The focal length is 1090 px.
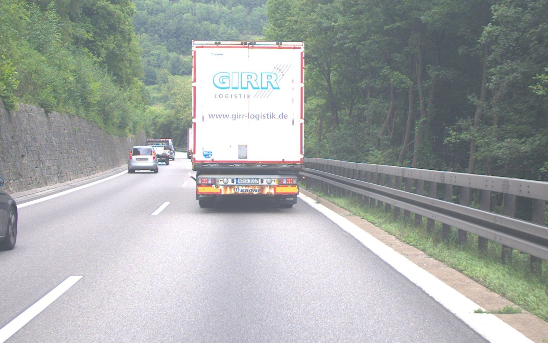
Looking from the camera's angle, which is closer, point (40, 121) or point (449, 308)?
point (449, 308)

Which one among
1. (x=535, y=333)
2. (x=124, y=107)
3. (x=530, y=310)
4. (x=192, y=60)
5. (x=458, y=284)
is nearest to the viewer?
(x=535, y=333)

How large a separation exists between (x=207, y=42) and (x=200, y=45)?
0.77ft

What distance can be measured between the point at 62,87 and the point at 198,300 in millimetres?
38955

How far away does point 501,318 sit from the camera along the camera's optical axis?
997 centimetres

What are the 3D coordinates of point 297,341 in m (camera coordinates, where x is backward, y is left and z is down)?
(-8.83, -0.19, 1.36)

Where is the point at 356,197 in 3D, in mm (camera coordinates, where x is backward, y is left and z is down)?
(-31861, -2393, 749)

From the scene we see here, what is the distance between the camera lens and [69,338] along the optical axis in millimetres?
8997

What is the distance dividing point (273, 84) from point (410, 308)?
1395cm

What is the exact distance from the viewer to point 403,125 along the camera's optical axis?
50.3 meters

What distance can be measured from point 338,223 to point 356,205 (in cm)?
566

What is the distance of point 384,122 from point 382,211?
29.4m

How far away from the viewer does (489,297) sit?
1143cm

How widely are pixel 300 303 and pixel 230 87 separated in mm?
13575

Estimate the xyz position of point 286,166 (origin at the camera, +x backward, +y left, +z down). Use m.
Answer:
(-24.21, -0.29, -0.12)

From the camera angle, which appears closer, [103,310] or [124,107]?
[103,310]

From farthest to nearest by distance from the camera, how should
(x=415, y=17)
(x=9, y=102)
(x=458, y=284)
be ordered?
(x=415, y=17) → (x=9, y=102) → (x=458, y=284)

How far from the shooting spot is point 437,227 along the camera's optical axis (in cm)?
1867

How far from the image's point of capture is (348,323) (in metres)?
9.79

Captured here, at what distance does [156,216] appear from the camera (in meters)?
25.0

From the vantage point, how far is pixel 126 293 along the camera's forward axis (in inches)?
465

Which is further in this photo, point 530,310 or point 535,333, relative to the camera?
point 530,310

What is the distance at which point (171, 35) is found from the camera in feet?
77.9
